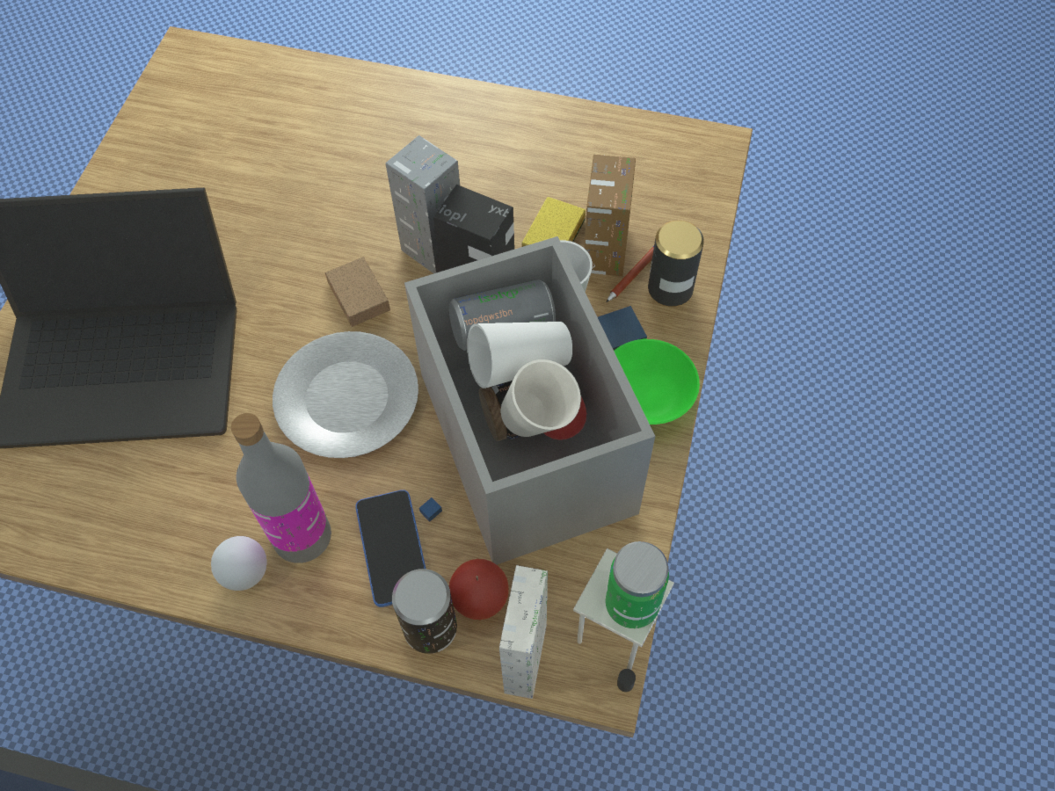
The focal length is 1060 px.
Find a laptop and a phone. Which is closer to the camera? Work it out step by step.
Laptop: pixel (115, 318), depth ≈ 151.4 cm
Phone: pixel (389, 541), depth ≈ 134.7 cm
Compare the depths: 134.7 < 151.4
Closer: phone
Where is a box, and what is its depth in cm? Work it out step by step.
Pixel: (608, 213)
Opposite edges: (601, 273), (614, 157)
Apparent size = √((614 - 601)² + (273 - 157)²) = 117 px
Real size ≈ 17.1 cm
Distance from the camera = focal length · real size / apparent size = 1060 · 17.1 / 117 = 154.9 cm
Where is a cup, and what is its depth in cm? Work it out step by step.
Pixel: (541, 399)
Opposite edges: (525, 436), (560, 365)
Apparent size = √((560 - 525)² + (436 - 365)²) = 79 px
Real size ≈ 9.4 cm
Distance from the camera = focal length · real size / apparent size = 1060 · 9.4 / 79 = 126.1 cm
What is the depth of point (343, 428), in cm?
143.3
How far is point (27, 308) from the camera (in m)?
1.509
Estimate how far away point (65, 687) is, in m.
1.909
